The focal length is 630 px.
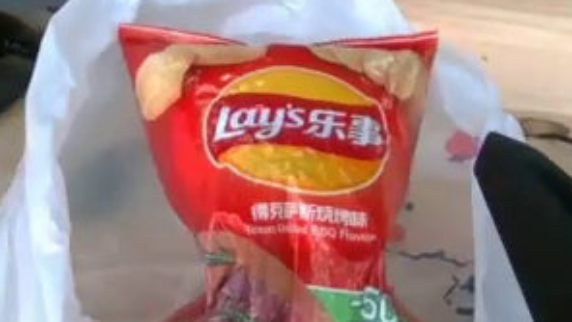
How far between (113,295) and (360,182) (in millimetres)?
149

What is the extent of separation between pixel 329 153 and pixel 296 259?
0.047 metres

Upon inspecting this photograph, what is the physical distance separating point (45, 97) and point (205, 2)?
103mm

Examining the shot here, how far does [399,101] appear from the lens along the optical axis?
304 millimetres

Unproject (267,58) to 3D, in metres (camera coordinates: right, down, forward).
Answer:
(-0.009, -0.047, 0.295)

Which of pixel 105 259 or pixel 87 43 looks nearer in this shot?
pixel 87 43

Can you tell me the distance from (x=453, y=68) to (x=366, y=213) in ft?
0.474

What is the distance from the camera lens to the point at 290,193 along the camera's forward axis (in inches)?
9.52

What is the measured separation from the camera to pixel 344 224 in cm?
24.1

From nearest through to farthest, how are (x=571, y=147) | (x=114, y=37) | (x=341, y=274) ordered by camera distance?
(x=341, y=274), (x=114, y=37), (x=571, y=147)

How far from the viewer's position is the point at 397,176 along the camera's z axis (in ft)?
0.890

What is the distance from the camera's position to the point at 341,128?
0.885ft

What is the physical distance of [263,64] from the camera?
292 millimetres

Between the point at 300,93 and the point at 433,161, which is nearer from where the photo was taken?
the point at 300,93

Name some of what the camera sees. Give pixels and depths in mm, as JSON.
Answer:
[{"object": "shopping bag", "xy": [58, 278], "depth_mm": 221}, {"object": "crisps", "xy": [302, 240], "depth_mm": 237}]

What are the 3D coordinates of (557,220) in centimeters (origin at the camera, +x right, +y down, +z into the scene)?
(4.1, 0.9, 10.4)

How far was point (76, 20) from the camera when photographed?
274mm

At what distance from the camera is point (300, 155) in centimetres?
25.3
